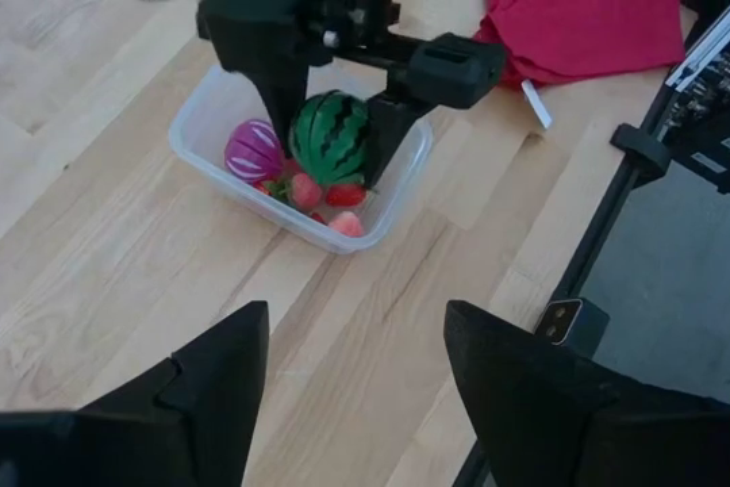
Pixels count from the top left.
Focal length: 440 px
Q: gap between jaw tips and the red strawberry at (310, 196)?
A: It measures 0.25 meters.
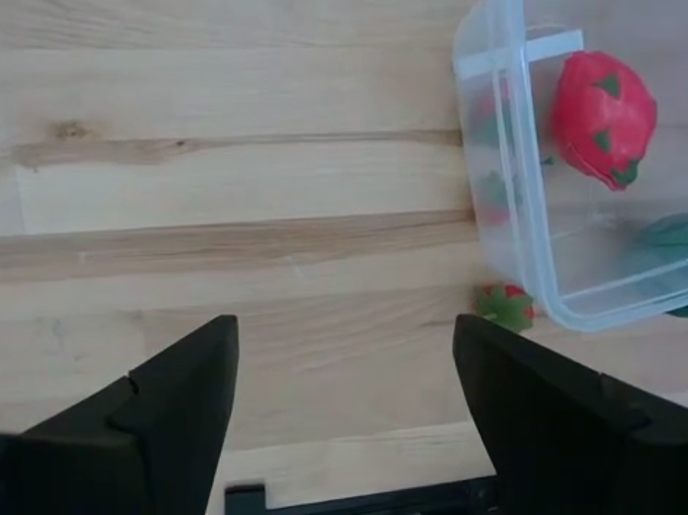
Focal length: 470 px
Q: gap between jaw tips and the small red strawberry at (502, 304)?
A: It measures 0.20 meters.
